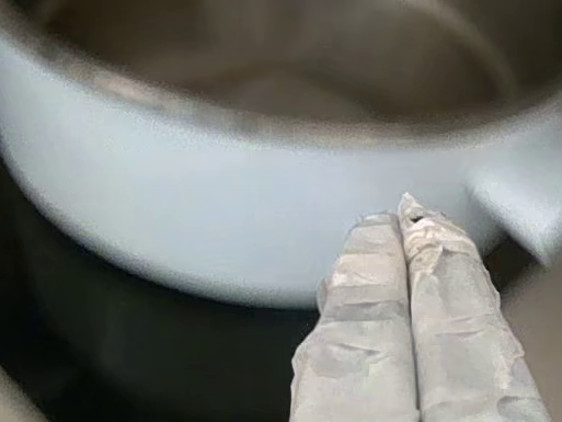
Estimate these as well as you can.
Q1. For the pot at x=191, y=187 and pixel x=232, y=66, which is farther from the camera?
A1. Looks like pixel x=232, y=66.

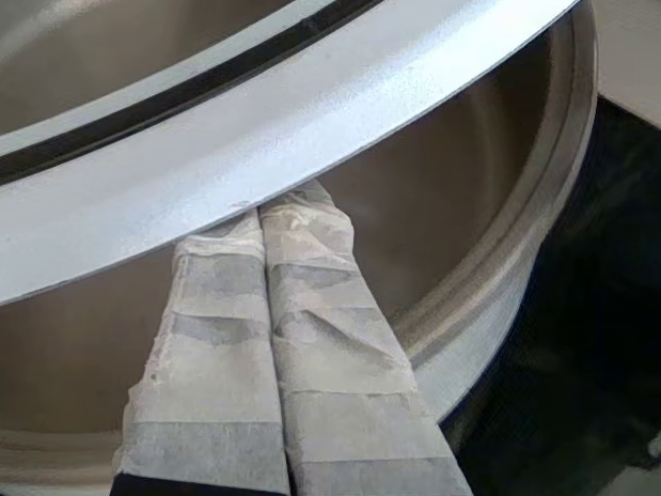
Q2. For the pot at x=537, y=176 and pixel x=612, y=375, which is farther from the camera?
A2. Looks like pixel x=612, y=375.

